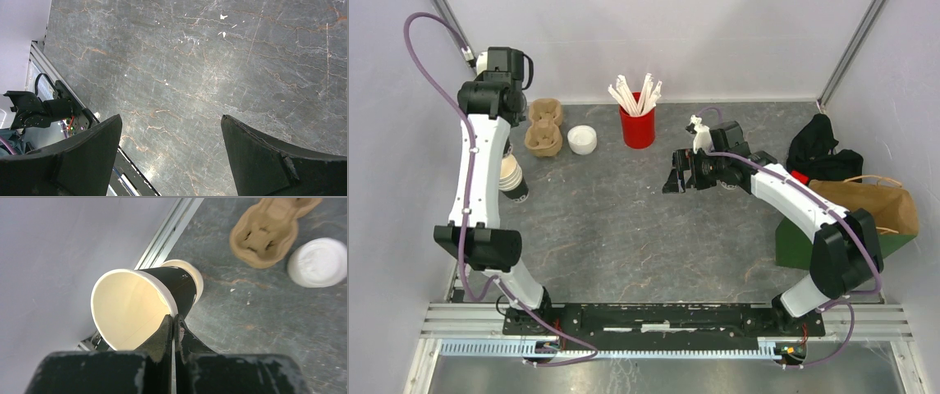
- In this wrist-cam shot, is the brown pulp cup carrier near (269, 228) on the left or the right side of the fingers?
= right
